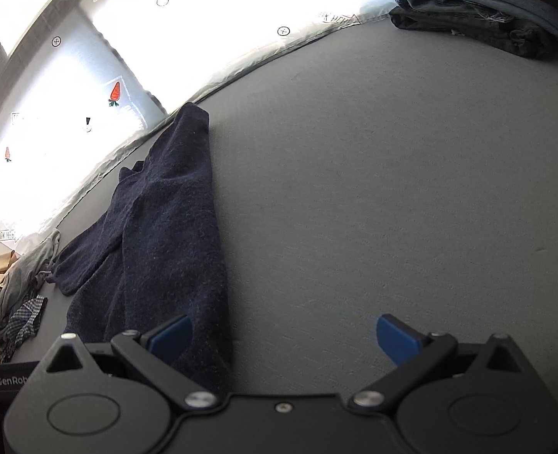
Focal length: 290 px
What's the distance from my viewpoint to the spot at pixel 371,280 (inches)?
7.7
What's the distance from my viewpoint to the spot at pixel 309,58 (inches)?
20.6
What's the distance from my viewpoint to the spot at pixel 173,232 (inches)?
11.1
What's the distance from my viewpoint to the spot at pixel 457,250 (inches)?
6.9
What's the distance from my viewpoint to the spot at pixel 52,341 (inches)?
15.0
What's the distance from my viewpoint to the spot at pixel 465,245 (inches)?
6.9
